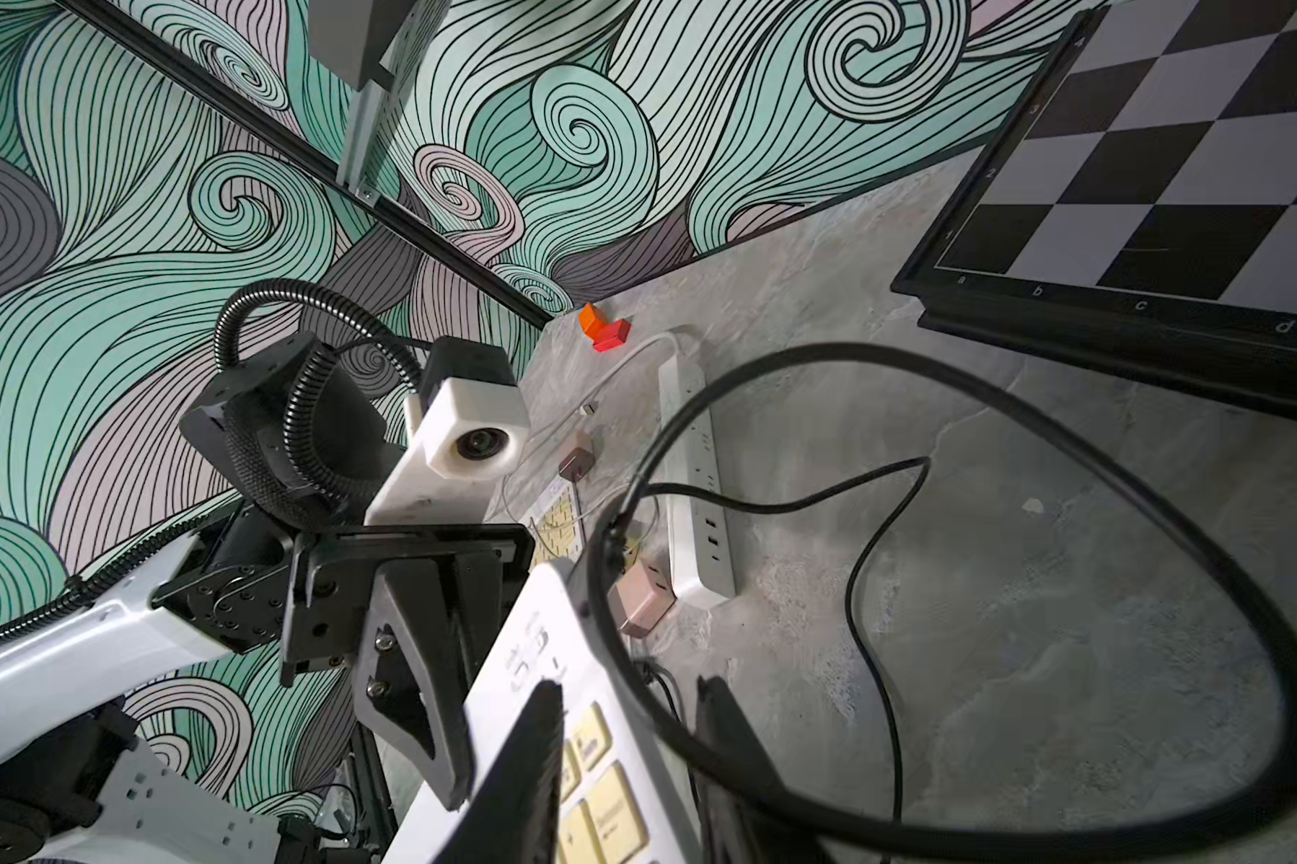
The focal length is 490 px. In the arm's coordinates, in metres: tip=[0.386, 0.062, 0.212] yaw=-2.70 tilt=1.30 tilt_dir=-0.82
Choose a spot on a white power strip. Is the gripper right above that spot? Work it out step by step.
White power strip: pixel (700, 545)
Going straight down, the gripper lands at: (640, 709)
Offset right in the picture ≈ -0.119 m, after correcting for the viewing angle (in raw pixels, the point is right of the landing spot)
Offset up in the picture ≈ 0.141 m
Picture right, in the arm's axes = (cos(yaw), sin(yaw)) = (cos(-2.70), sin(-2.70)) = (-0.904, -0.427)
Picture up, in the arm's axes = (-sin(yaw), cos(yaw)) = (0.427, -0.904)
Move = offset right * picture right + offset up * picture up = -0.119 * (-0.904, -0.427) + 0.141 * (0.427, -0.904) = (0.168, -0.077) m
New position = tip + move = (0.386, 0.062) + (0.168, -0.077) = (0.554, -0.015) m
Distance to move = sqrt(0.168^2 + (-0.077)^2) = 0.185 m
Lined up (within 0.02 m)? 0.185 >= 0.02, so no
